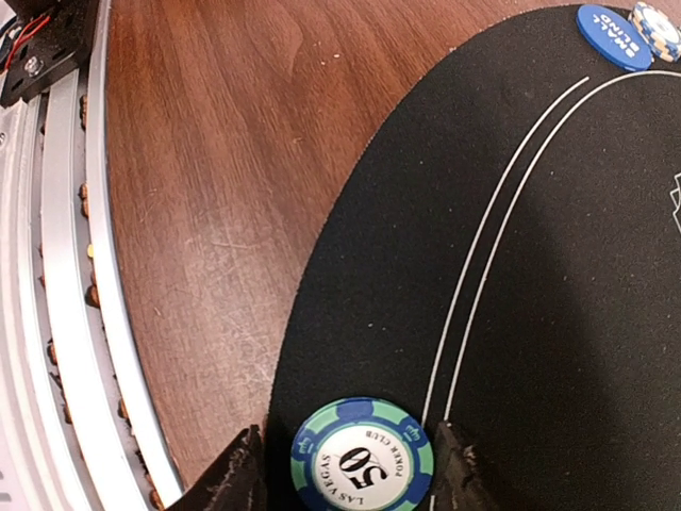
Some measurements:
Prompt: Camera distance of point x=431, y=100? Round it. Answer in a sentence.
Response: From where the picture was taken, point x=431, y=100 is about 12cm away.

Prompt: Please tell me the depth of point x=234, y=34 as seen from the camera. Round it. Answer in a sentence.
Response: As far as I can tell, point x=234, y=34 is 14cm from the camera.

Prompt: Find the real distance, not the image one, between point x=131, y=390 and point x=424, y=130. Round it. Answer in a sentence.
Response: From point x=131, y=390 to point x=424, y=130 it is 14cm.

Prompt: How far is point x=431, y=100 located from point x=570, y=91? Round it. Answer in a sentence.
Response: A string stretched from point x=431, y=100 to point x=570, y=91 would measure 7cm.

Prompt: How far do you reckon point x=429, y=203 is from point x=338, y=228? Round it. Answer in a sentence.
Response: The distance from point x=429, y=203 to point x=338, y=228 is 3cm.

